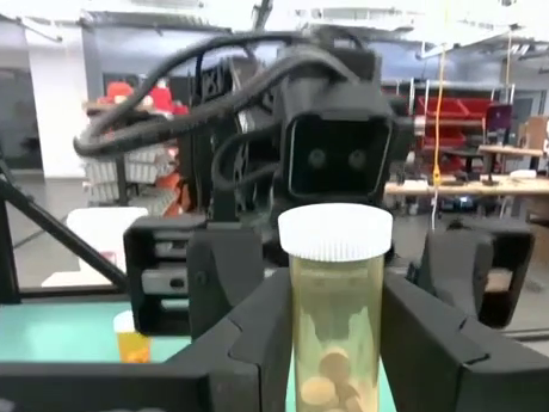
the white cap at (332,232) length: 2.4 cm
